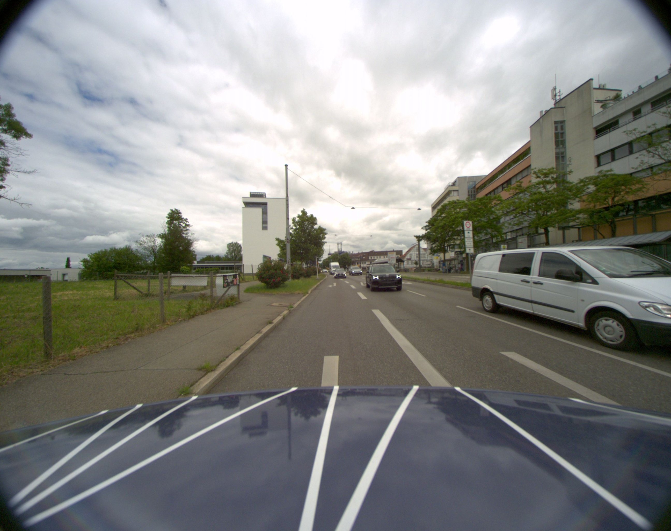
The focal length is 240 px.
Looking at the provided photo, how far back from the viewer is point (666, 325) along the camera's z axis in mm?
4026

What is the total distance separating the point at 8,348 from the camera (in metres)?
4.65

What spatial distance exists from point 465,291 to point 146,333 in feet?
31.1

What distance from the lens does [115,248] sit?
37.6m

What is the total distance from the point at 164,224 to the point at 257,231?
28767 mm

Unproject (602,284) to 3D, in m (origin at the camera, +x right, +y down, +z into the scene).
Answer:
(5.23, 0.32, 4.64)

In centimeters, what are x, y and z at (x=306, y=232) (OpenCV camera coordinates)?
(-376, -440, 2949)

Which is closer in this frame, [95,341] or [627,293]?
[627,293]

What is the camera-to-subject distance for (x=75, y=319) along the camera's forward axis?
691 centimetres

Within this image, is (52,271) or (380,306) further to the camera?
(52,271)

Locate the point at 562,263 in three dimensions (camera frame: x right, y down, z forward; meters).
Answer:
(6.00, -0.12, 6.25)

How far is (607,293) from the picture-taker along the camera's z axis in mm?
4430

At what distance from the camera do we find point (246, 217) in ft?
241

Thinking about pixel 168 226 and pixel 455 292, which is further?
pixel 168 226

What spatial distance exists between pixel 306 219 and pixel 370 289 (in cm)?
1617

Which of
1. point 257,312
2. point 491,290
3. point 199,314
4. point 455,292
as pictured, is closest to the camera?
point 491,290

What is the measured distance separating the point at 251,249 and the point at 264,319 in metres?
70.9

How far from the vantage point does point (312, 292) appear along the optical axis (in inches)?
609

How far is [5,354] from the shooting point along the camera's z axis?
13.8ft

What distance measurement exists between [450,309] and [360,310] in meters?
3.22

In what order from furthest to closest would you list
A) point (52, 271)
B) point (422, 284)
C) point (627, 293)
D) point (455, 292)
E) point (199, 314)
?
point (52, 271), point (422, 284), point (455, 292), point (199, 314), point (627, 293)

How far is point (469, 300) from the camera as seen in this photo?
8202 millimetres

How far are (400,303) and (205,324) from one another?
746cm
